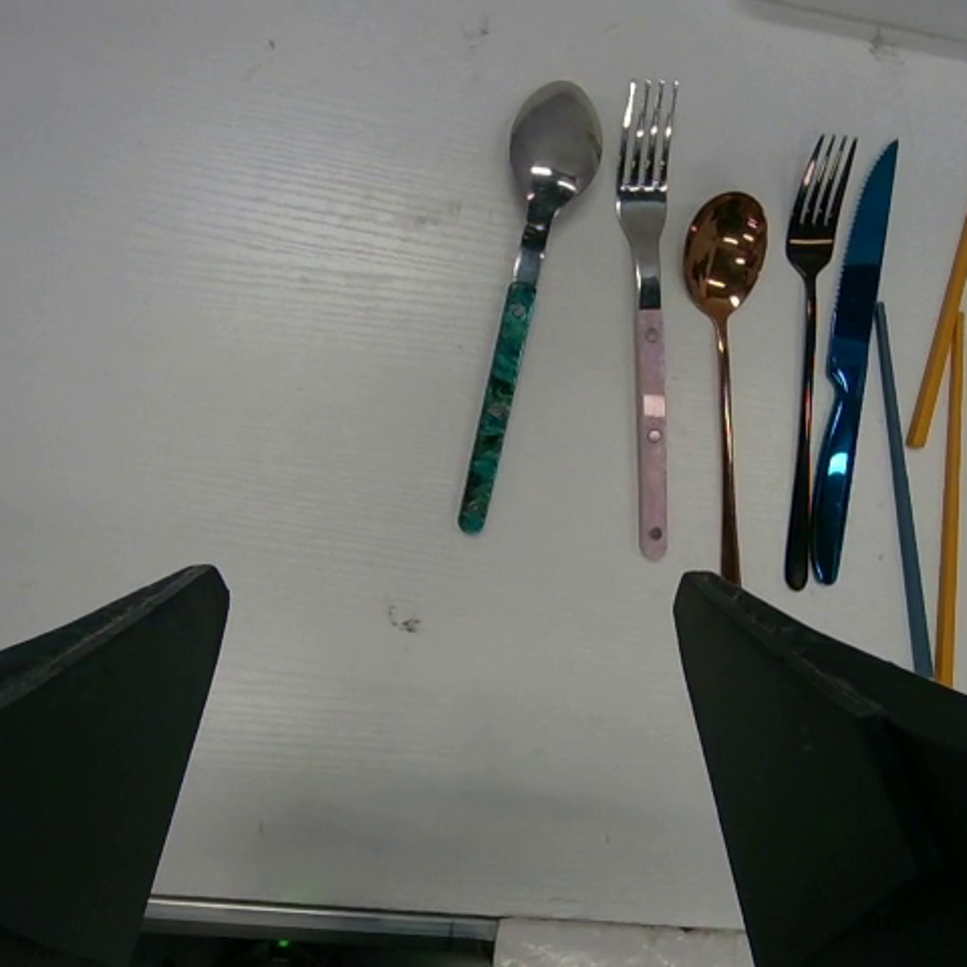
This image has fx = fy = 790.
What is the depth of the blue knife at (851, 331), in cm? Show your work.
Physical size ≈ 20.2 cm
Edge pixels: (817, 578), (875, 161)
Apparent size = √((875 − 817)² + (578 − 161)²) = 421 px
Distance from the camera = focal length × physical size / apparent size = 790 × 20.2 / 421 = 37.9 cm
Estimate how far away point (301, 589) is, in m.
0.361
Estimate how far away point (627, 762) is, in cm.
37.8
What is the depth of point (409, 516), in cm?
36.4
